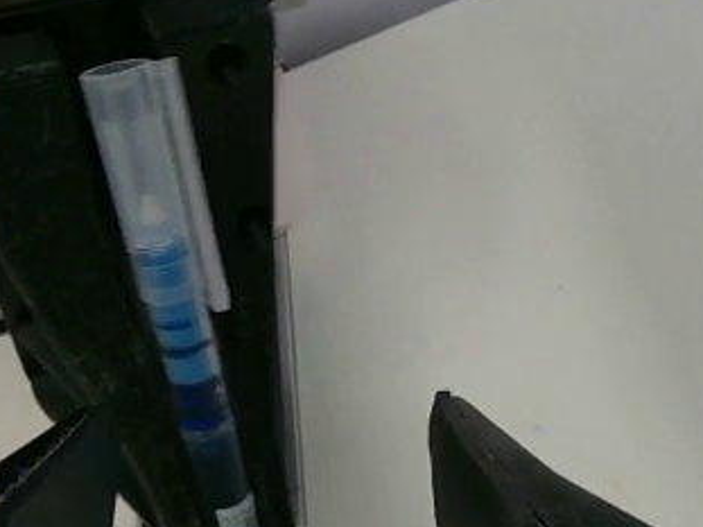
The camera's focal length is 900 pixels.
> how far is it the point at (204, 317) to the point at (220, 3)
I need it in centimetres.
5.6 centimetres
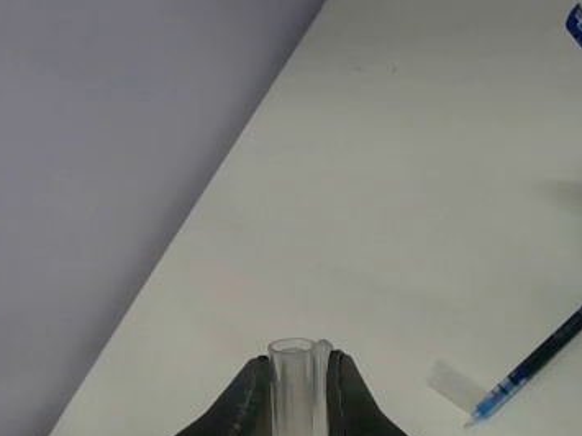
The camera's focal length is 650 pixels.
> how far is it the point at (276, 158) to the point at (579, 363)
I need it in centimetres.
39.0 centimetres
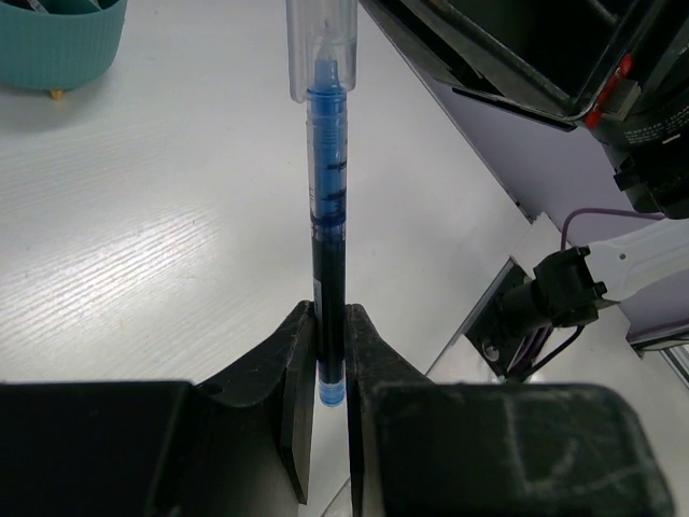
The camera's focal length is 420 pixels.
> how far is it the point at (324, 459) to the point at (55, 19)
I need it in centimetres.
39.5 centimetres
